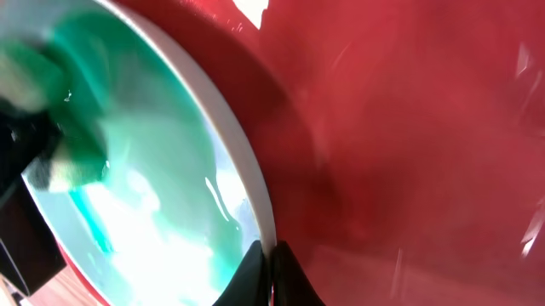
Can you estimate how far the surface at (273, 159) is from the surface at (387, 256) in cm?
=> 4.9 cm
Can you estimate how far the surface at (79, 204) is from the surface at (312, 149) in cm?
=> 15.2 cm
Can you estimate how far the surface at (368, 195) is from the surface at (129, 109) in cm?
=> 10.0 cm
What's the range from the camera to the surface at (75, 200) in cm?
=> 16.4 cm
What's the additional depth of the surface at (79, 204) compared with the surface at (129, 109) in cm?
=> 4.8 cm
